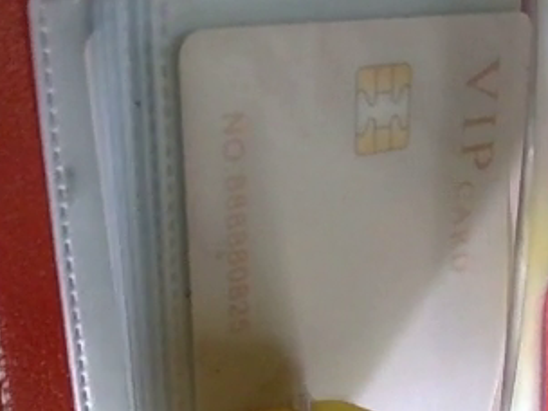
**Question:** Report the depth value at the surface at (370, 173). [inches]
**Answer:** 3.6

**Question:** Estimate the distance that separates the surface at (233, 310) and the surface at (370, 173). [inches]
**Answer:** 1.0

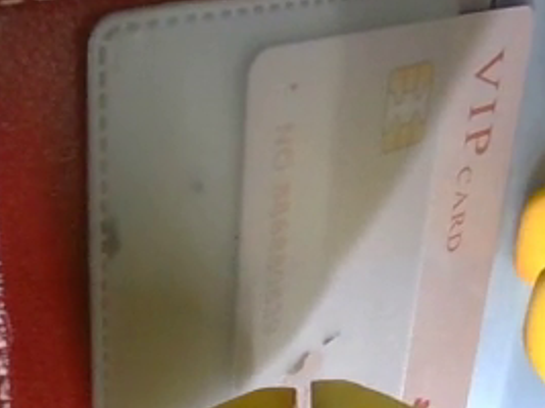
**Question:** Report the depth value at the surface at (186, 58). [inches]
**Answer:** 3.2

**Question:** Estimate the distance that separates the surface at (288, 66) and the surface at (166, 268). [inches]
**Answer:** 1.0

